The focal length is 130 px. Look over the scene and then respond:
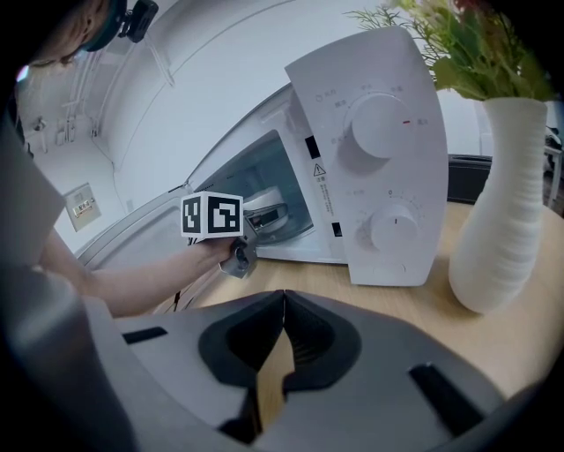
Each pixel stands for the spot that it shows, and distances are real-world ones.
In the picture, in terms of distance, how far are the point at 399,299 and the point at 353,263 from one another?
0.280 feet

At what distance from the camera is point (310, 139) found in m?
0.120

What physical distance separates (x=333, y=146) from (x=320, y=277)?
199 mm

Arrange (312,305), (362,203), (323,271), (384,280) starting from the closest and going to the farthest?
(312,305) → (362,203) → (384,280) → (323,271)

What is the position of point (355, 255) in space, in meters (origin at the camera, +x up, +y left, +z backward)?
(-0.034, -0.080, -0.137)

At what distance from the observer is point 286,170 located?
43.0 cm

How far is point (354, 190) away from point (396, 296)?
0.155 metres

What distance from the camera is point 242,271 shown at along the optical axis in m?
0.248

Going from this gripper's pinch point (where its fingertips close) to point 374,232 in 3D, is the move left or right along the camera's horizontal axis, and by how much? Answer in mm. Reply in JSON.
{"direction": "right", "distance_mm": 79}

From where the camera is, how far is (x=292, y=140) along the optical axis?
0.424 ft

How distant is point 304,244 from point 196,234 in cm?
17.6

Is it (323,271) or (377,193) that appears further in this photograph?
(323,271)

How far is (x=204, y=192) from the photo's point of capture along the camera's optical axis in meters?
0.160

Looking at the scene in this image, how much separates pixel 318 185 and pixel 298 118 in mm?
75

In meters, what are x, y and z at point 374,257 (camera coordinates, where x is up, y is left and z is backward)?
(-0.034, -0.096, -0.124)

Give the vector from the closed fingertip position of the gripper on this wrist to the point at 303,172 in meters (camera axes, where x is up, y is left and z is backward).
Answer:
(0.113, -0.029, -0.039)

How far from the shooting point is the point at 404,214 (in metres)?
0.080

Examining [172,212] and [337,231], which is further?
[172,212]

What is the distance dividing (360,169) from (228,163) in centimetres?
19.4

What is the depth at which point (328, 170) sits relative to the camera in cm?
10.4

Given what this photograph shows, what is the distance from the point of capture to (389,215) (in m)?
0.085

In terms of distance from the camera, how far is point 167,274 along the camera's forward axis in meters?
0.156

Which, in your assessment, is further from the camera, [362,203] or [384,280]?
[384,280]

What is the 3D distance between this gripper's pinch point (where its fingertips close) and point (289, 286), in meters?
0.134

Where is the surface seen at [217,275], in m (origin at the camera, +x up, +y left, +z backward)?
(-0.144, 0.192, -0.343)

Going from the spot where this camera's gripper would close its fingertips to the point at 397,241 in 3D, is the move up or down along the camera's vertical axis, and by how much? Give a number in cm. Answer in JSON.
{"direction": "up", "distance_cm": 4.0}

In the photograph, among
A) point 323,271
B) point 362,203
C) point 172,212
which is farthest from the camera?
point 172,212
